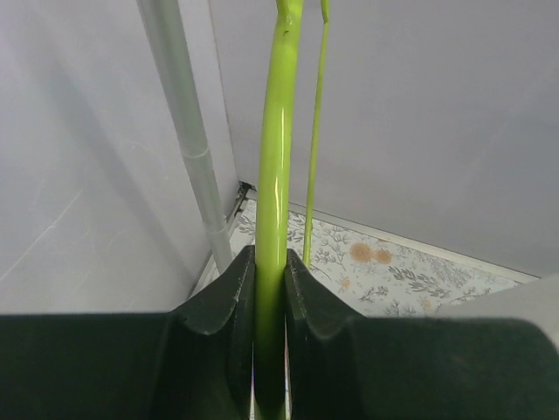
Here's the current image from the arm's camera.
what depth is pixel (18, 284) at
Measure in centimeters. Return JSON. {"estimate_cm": 27.4}
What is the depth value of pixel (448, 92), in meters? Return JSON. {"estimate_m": 0.407}
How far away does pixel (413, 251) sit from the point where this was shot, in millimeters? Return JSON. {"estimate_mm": 631}
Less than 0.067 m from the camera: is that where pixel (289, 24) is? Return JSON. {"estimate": false}
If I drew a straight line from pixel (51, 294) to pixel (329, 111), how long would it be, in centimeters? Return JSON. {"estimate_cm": 40.1}
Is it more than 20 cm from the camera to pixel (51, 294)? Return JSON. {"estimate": true}
